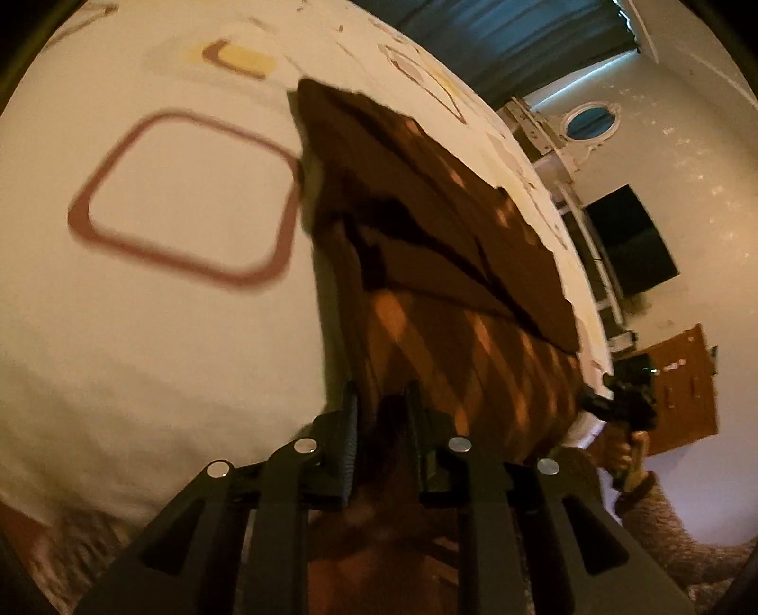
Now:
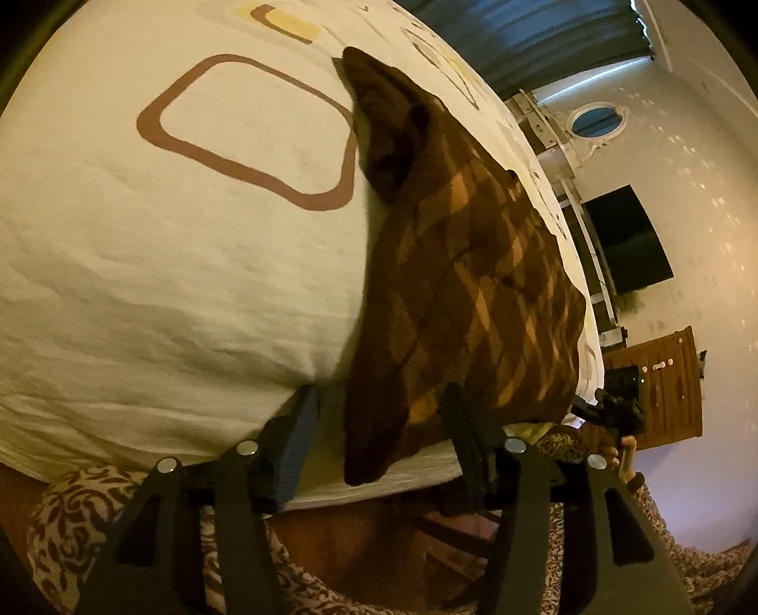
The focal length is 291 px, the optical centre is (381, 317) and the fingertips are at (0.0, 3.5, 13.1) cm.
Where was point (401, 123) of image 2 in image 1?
[353, 165]
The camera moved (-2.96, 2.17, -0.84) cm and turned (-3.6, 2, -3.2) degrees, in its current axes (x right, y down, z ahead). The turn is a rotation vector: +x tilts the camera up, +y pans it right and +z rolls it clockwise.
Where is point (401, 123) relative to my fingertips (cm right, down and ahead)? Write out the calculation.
Match in image 1: (353, 165)
Lens distortion: too large to triangulate
Estimated depth ≈ 15.3 cm
Right of the camera ≈ 1.3 cm
Down from the camera ≈ -12.2 cm
From the fingertips = (right, down, depth) − fingertips = (1.3, -12.2, 15.3) − (0.0, 3.5, 13.1) = (1.3, -15.7, 2.2) cm
Between the fingers? no
